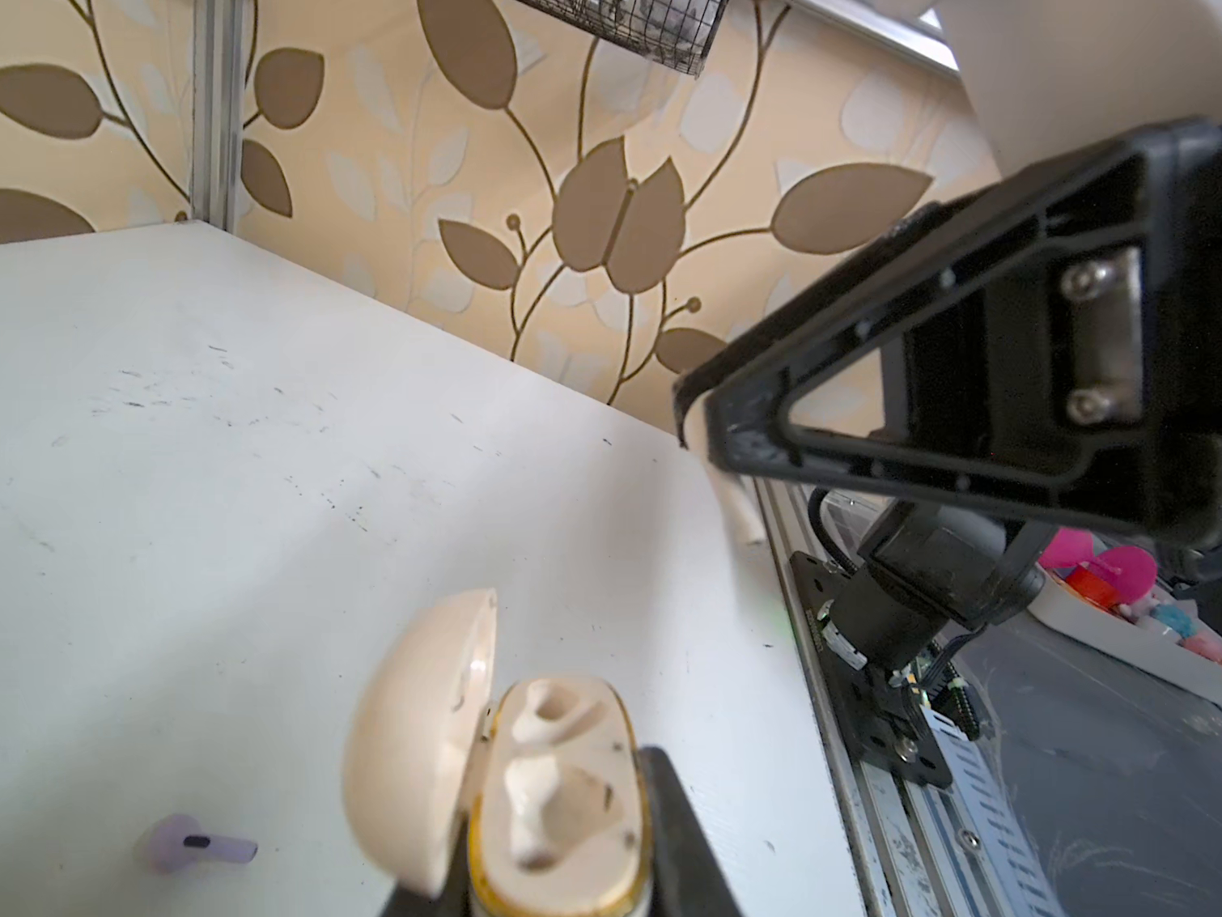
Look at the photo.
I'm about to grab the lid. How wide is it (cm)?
1.6 centimeters
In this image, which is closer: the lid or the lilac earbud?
the lid
